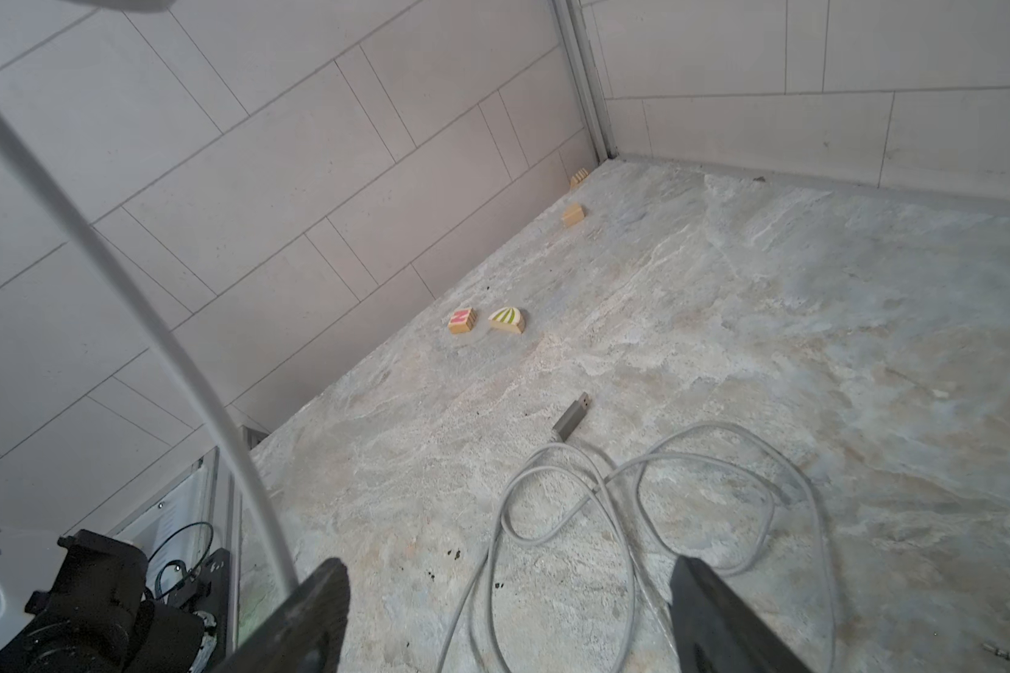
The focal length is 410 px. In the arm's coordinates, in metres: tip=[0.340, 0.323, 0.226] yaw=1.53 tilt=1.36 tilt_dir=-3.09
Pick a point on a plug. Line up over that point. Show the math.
Plug: at (571, 421)
Going straight down, the gripper lands: below the picture
Offset right in the picture ≈ -0.021 m
Offset up in the picture ≈ 0.200 m
Picture right, in the arm's axes = (cos(yaw), sin(yaw)) = (cos(1.53), sin(1.53)) = (0.041, 0.999)
Picture up, in the arm's axes = (-sin(yaw), cos(yaw)) = (-0.999, 0.041)
Move = offset right · picture right + offset up · picture up = -0.021 · (0.041, 0.999) + 0.200 · (-0.999, 0.041) = (-0.201, -0.013) m
New position = tip + move = (0.340, 0.323) + (-0.201, -0.013) = (0.139, 0.310) m
Length of the move = √((-0.201)² + (-0.013)²) = 0.201 m
Lined up before moving (within 0.02 m)? 0.201 ≥ 0.02, so no
